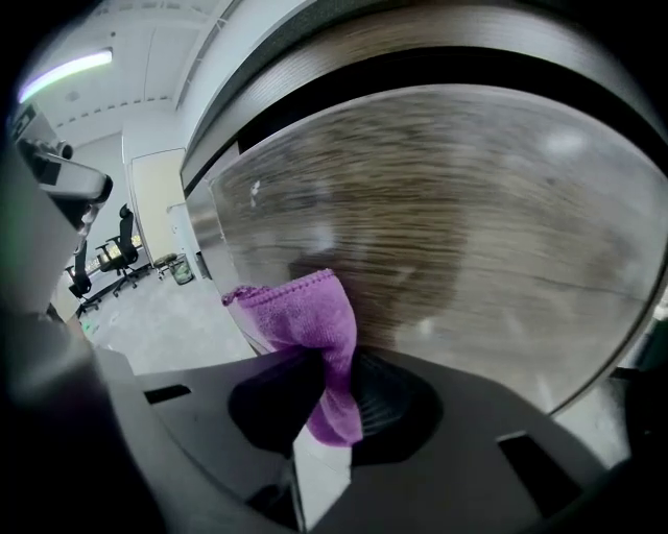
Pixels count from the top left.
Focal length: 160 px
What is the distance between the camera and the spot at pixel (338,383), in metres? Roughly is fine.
0.09 metres.
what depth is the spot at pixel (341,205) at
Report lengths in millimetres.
71 millimetres.
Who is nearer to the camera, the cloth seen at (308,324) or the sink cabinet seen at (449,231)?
The sink cabinet.
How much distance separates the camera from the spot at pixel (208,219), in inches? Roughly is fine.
10 inches.
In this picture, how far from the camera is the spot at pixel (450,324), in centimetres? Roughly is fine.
7 centimetres.
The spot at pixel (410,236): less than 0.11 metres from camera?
Yes.
